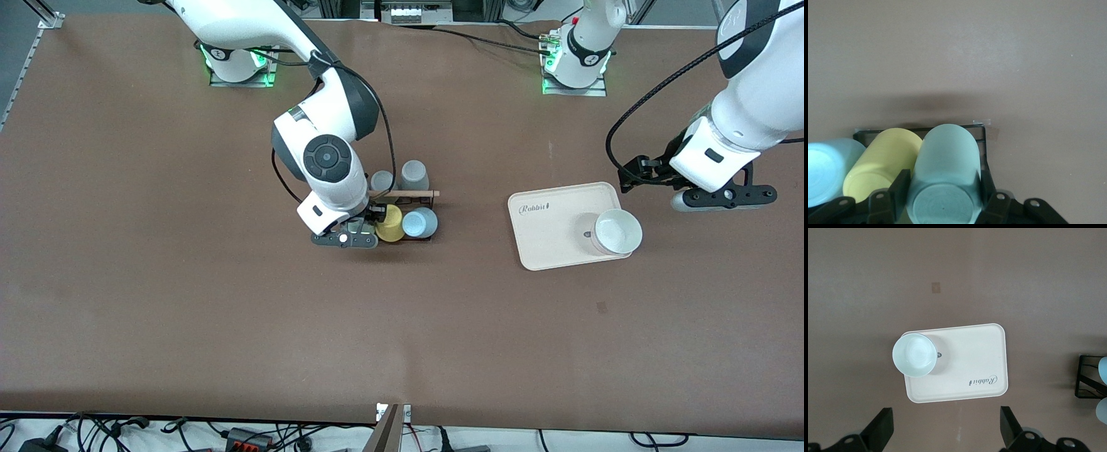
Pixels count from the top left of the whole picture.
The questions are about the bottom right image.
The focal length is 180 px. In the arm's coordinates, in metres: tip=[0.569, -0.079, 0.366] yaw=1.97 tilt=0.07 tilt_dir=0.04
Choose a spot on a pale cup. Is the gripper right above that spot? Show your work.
Pale cup: at (915, 355)
Where the gripper would land: (958, 343)
Error right in the picture ≈ -0.126 m
Error up in the picture ≈ -0.031 m
Picture right, in the arm's axes = (cos(yaw), sin(yaw)) = (cos(1.97), sin(1.97)) = (-0.389, 0.921)
Picture up, in the arm's axes = (-sin(yaw), cos(yaw)) = (-0.921, -0.389)
Move = error right × picture right + error up × picture up = -0.126 × (-0.389, 0.921) + (-0.031) × (-0.921, -0.389) = (0.078, -0.104) m
New position = tip + move = (0.569, -0.079) + (0.078, -0.104) = (0.647, -0.183) m
Length of the move = √(0.078² + (-0.104)²) = 0.130 m
Lined up (within 0.02 m)? 0.130 ≥ 0.02, so no
